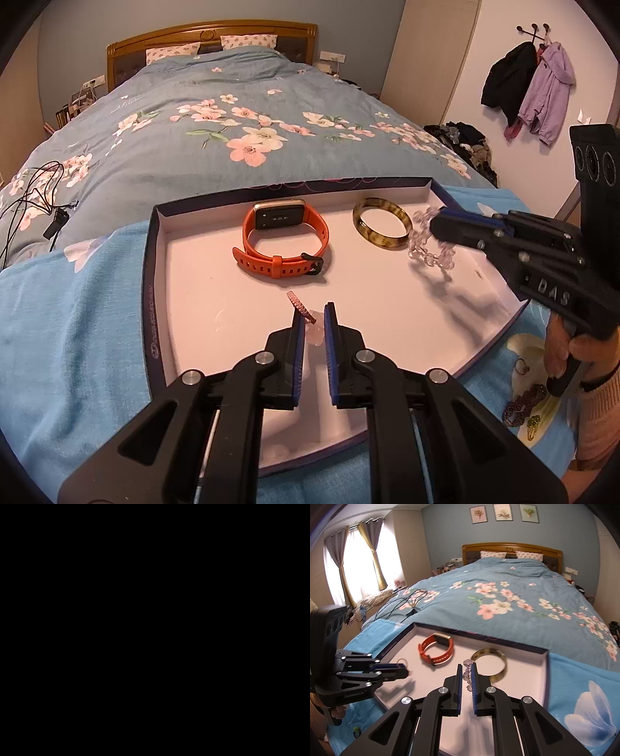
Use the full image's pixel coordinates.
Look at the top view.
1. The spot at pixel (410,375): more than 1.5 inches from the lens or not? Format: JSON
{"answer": true}
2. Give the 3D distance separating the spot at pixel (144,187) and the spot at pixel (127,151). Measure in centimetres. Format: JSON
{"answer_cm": 13.7}
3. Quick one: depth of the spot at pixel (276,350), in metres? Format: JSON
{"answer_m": 0.086}
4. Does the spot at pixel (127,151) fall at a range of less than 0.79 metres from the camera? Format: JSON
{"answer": true}
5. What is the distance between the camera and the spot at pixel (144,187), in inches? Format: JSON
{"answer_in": 11.3}
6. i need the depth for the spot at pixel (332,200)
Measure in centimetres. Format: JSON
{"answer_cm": 22.0}
